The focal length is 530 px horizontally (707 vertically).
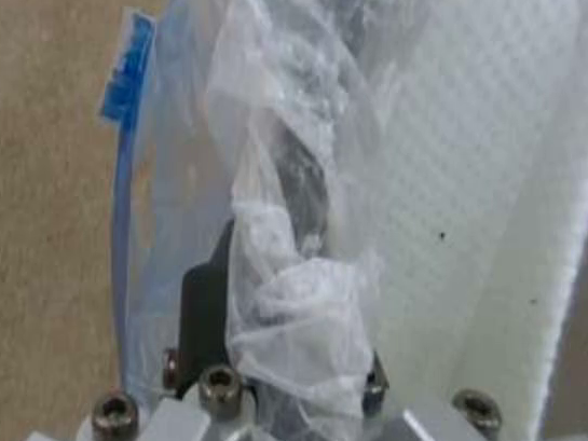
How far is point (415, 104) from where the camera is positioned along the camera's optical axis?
142 millimetres

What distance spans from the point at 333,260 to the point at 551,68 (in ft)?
0.258

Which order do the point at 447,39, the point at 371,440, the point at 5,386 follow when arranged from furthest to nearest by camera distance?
the point at 5,386 > the point at 447,39 > the point at 371,440

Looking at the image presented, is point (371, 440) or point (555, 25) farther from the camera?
point (555, 25)

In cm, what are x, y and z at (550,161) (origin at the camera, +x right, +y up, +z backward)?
(6.6, 1.1, -15.1)

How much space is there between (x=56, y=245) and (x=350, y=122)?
1.186ft

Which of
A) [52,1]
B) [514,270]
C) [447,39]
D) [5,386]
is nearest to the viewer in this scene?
[447,39]

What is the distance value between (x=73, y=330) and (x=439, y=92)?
0.327 meters

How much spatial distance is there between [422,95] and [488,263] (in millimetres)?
48

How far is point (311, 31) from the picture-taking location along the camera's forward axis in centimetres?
10.4

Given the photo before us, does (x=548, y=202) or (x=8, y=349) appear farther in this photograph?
(x=8, y=349)

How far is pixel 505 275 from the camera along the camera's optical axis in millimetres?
163

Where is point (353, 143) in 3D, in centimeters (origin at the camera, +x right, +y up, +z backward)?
(1.1, 1.1, -10.4)

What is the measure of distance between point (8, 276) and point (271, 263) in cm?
36.0

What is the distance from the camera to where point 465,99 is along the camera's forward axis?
14.3 cm

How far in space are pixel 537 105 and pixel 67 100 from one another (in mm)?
413

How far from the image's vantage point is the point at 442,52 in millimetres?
137

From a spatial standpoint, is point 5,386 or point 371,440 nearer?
point 371,440

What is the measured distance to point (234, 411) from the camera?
8.9cm

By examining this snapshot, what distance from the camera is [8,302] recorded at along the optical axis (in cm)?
37.4

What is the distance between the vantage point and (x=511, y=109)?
0.146m

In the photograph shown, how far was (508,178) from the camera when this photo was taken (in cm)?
15.5

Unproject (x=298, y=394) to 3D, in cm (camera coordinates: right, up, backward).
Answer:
(0.0, -2.2, -8.9)
